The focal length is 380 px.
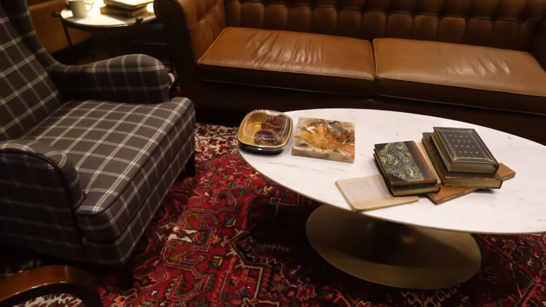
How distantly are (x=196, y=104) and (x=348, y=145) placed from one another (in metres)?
1.15

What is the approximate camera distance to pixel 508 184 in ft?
4.01

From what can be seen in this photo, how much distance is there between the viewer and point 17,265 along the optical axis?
1.43 meters

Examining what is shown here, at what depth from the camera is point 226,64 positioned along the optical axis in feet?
6.53

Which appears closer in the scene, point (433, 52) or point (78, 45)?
point (433, 52)

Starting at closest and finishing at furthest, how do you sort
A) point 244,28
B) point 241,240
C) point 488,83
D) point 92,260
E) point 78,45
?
point 92,260, point 241,240, point 488,83, point 244,28, point 78,45

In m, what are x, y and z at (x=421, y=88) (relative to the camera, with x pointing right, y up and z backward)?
(0.74, 0.32, -1.91)

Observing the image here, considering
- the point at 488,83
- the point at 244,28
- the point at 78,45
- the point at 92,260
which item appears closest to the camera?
the point at 92,260

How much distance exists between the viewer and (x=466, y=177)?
1.17 m

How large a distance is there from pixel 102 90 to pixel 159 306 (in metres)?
0.92

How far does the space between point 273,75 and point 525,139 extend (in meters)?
1.15

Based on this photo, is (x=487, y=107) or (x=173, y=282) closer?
(x=173, y=282)

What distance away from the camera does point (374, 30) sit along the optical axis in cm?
234

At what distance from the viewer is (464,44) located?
7.49ft

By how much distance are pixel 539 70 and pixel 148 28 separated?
101 inches

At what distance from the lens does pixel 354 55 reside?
6.84 feet

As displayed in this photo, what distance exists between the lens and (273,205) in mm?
1740

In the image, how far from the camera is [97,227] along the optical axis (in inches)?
45.3

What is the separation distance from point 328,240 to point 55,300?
3.33 ft

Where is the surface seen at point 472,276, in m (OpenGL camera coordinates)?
(0.76, -0.47, -1.46)

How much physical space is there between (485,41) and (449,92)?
2.12ft

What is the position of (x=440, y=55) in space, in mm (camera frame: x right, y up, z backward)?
(915, 537, -2080)
